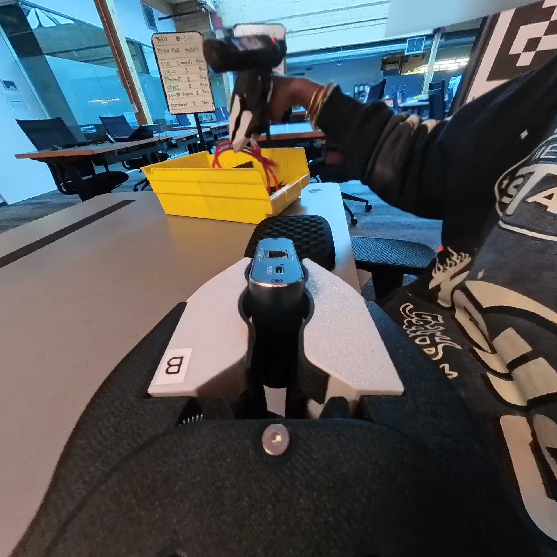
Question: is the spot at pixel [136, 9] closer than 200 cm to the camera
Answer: No

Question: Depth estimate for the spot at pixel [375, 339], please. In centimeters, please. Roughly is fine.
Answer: Approximately 8 cm

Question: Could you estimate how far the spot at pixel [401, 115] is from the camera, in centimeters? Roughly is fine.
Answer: Approximately 36 cm

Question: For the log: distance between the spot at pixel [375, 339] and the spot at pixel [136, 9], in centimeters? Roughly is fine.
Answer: Approximately 767 cm

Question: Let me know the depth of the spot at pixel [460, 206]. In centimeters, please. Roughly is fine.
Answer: Approximately 26 cm

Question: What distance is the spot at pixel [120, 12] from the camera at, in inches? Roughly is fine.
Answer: Approximately 172 in

